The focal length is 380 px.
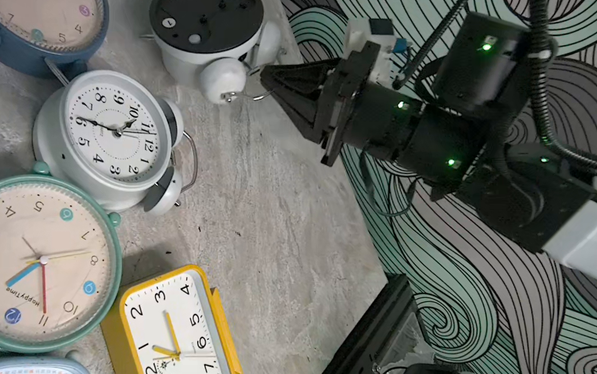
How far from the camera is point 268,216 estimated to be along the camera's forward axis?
0.51 meters

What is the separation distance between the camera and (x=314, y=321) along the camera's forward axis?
0.53m

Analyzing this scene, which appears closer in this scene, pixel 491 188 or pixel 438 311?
pixel 491 188

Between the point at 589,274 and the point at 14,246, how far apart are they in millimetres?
432

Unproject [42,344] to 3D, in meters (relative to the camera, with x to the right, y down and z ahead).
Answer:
(-0.184, 0.105, 0.237)

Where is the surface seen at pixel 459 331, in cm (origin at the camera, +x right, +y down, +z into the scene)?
(29.8, 26.2, 77.7)

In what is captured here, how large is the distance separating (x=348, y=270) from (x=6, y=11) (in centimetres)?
52.9

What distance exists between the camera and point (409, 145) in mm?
370

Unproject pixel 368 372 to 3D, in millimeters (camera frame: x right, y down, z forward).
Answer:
(100, 261, 578)

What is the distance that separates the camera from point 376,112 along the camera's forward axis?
37.1cm

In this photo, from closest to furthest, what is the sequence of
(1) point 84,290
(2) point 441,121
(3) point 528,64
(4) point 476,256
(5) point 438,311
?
(1) point 84,290
(3) point 528,64
(2) point 441,121
(4) point 476,256
(5) point 438,311

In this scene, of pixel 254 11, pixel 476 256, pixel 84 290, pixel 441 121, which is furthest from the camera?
pixel 476 256

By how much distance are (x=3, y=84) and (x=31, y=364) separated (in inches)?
8.70

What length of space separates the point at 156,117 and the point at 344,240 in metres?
0.38

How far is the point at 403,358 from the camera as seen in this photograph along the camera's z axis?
0.67m

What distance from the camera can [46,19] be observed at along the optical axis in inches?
12.48

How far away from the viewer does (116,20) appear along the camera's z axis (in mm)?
406

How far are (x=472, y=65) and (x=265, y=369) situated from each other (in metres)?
0.35

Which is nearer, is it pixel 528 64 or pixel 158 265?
pixel 528 64

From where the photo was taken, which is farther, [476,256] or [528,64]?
[476,256]

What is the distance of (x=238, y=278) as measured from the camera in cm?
44.3

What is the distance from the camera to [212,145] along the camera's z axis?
46.7 centimetres

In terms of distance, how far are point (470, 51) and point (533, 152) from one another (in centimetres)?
8.9
